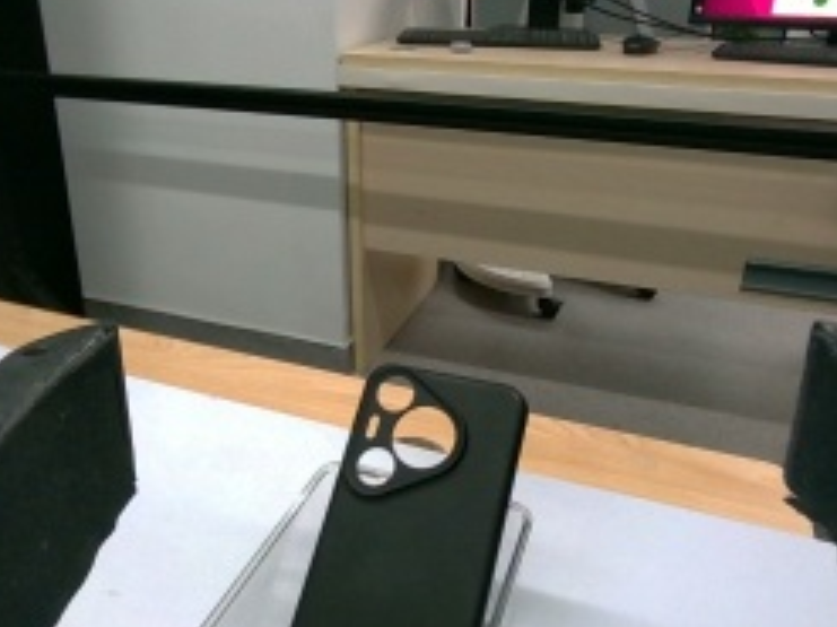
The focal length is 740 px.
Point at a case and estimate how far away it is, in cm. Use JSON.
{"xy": [398, 550], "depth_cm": 31.1}
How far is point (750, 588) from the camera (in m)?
0.37
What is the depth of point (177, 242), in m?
1.81
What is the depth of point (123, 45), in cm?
162.7
